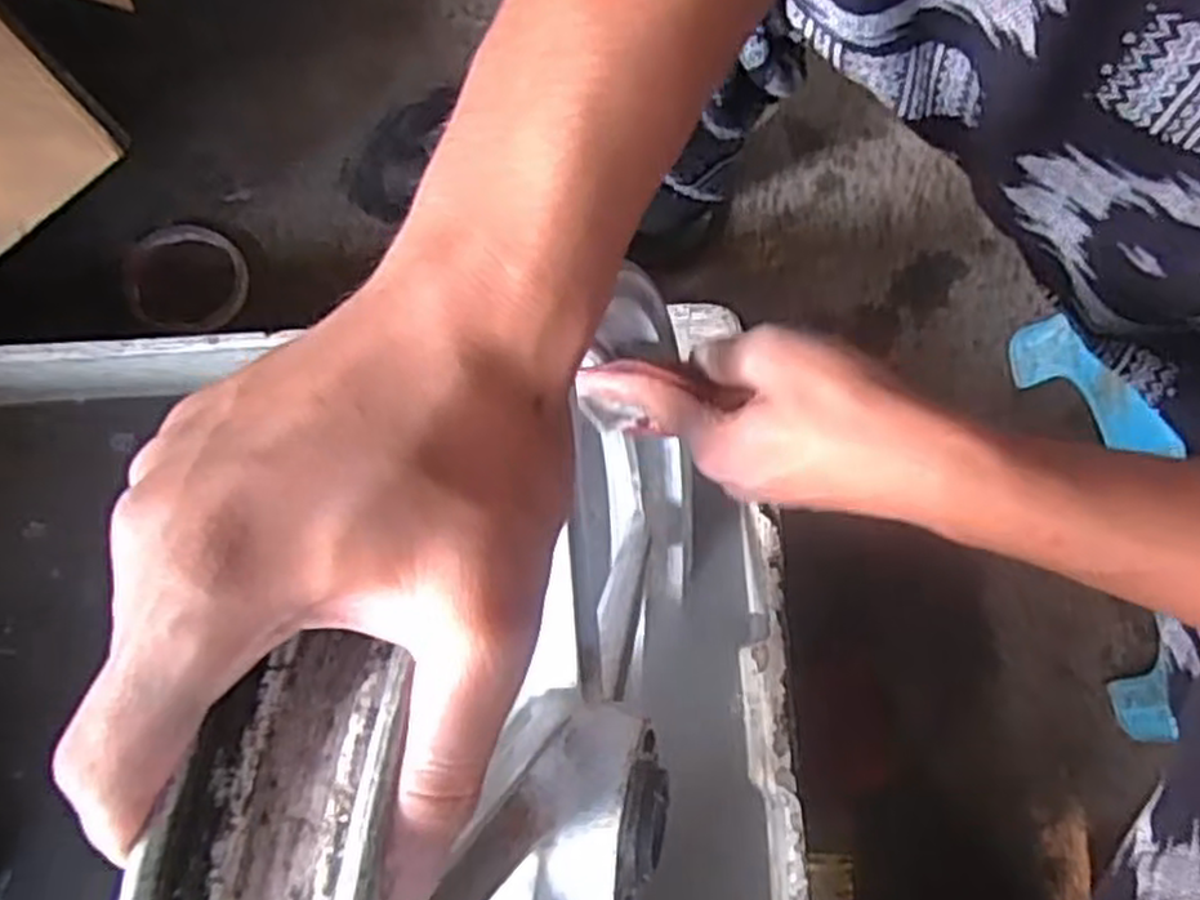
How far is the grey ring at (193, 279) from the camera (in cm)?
68.7
